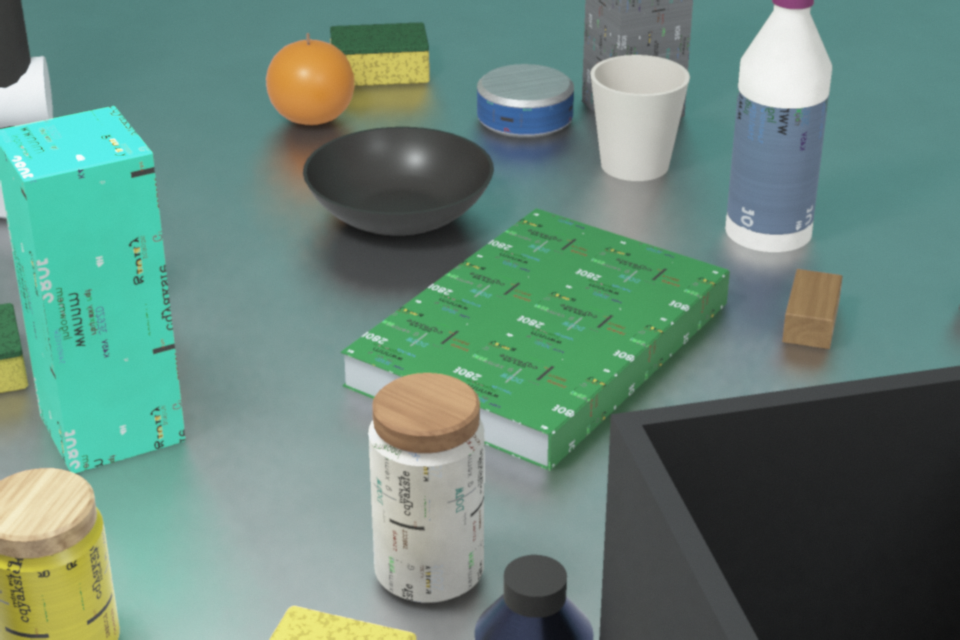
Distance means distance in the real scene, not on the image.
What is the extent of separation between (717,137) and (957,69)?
28.2 cm

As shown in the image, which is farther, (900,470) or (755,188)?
(755,188)

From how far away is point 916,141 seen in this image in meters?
1.45

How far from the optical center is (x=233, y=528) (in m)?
1.01

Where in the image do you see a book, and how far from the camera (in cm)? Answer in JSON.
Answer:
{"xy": [545, 330], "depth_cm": 114.5}

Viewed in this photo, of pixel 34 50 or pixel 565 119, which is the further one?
pixel 34 50

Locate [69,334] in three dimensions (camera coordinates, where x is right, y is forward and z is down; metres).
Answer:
(-0.245, 1.005, 0.009)

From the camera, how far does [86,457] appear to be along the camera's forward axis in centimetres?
105.3

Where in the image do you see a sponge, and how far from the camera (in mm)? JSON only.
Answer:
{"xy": [384, 52], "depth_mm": 1531}

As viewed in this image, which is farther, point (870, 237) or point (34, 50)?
point (34, 50)

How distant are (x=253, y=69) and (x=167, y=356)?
0.59m

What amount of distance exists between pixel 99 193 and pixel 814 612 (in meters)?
0.46

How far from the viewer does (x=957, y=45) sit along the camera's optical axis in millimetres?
1629

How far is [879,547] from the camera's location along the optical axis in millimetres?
800

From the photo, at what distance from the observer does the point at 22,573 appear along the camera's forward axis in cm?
85.5

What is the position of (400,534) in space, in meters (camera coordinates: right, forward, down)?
(-0.044, 0.925, 0.118)

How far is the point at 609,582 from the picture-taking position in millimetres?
771

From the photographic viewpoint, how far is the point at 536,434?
1.05 metres

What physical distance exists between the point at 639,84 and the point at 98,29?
1.885 ft
